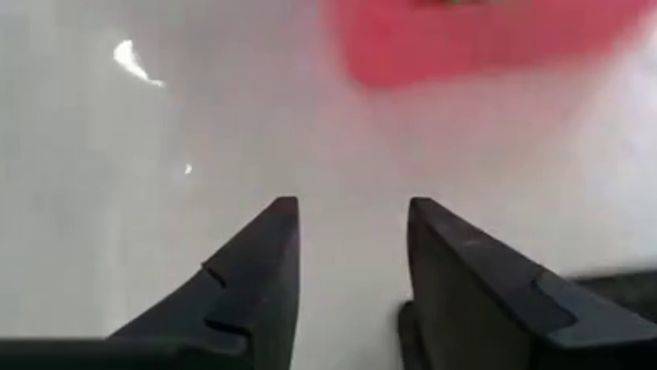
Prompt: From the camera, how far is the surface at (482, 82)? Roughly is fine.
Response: 11 in.

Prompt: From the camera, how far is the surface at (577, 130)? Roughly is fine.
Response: 11 in.

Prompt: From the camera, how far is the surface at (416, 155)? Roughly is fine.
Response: 10 in.

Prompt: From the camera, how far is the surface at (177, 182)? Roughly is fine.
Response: 10 in.

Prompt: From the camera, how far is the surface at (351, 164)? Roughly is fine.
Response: 10 in.

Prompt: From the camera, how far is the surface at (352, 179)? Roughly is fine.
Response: 10 in.

